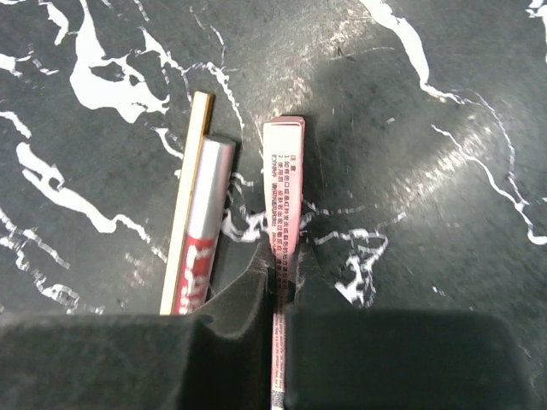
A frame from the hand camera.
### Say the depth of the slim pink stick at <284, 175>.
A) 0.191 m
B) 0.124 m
B) 0.124 m

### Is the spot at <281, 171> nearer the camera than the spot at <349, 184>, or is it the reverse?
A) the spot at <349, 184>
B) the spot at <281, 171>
B) the spot at <281, 171>

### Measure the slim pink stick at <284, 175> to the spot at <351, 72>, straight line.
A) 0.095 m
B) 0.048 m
B) 0.048 m

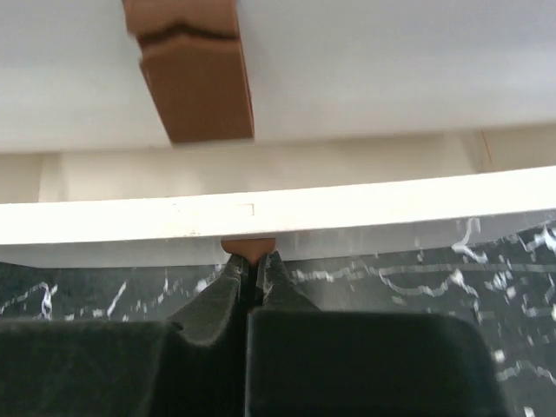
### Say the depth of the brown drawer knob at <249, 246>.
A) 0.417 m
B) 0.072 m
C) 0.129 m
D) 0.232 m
C) 0.129 m

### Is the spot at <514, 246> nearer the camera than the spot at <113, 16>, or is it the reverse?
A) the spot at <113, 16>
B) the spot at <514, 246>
A) the spot at <113, 16>

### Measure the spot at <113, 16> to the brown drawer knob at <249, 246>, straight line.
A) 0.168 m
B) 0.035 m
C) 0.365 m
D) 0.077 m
D) 0.077 m

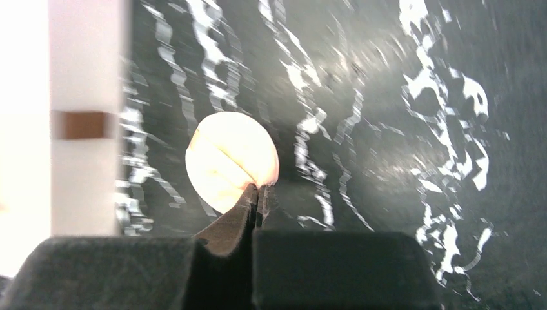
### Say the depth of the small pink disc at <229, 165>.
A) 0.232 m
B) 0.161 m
B) 0.161 m

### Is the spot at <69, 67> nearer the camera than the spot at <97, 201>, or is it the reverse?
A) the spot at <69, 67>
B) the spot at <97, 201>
A) the spot at <69, 67>

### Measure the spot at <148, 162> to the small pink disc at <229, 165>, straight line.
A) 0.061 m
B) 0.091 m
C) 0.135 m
C) 0.135 m

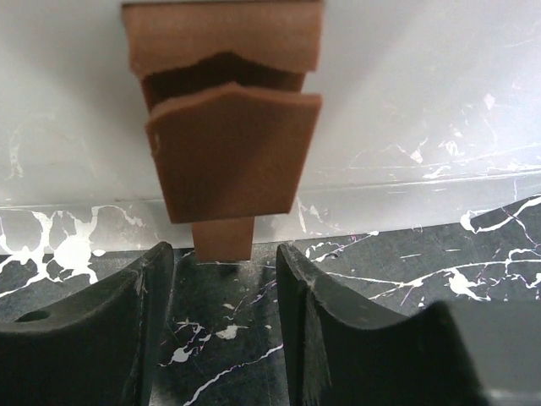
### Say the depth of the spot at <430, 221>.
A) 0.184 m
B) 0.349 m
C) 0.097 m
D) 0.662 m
A) 0.184 m

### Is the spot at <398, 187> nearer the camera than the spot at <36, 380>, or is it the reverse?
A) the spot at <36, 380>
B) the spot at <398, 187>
A) the spot at <36, 380>

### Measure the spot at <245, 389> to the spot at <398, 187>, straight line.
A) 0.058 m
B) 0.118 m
B) 0.118 m

